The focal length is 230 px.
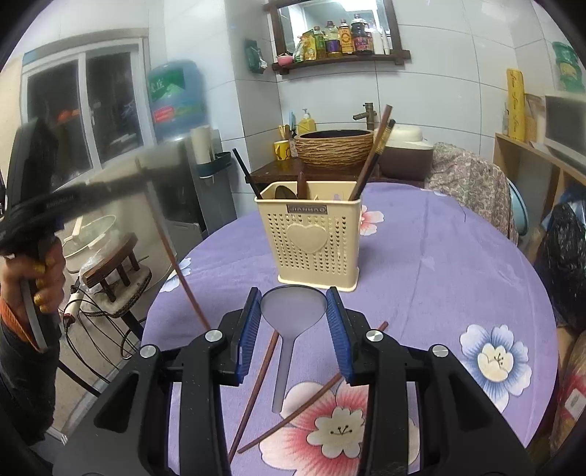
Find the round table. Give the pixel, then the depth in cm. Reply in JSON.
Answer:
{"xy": [457, 256], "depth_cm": 35.1}

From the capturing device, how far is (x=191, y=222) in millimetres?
1074

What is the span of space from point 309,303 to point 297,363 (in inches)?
7.30

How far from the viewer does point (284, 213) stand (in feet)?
0.977

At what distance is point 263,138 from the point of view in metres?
1.134

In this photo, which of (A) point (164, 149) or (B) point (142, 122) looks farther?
(B) point (142, 122)

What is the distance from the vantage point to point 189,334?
0.987 ft

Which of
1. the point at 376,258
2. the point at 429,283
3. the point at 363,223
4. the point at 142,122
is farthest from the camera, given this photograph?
the point at 142,122

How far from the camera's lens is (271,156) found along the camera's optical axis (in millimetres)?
1228

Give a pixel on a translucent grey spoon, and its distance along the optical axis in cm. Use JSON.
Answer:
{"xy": [291, 311], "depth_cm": 11.3}

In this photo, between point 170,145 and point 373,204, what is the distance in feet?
2.871

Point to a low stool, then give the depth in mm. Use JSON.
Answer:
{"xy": [117, 271], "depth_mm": 558}

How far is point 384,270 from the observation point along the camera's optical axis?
368 mm

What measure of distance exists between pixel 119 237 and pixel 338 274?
0.683 m

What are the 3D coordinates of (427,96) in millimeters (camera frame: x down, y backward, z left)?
(-735, -859, -701)

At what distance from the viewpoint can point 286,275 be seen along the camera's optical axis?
37.5 centimetres

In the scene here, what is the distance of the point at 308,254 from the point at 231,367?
268mm

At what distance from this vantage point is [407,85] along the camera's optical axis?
875mm

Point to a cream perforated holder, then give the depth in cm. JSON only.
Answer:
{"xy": [315, 241], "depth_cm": 30.8}

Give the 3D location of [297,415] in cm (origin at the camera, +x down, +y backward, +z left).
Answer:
(19.7, -18.9, -0.5)

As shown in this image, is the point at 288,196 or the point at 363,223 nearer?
the point at 288,196
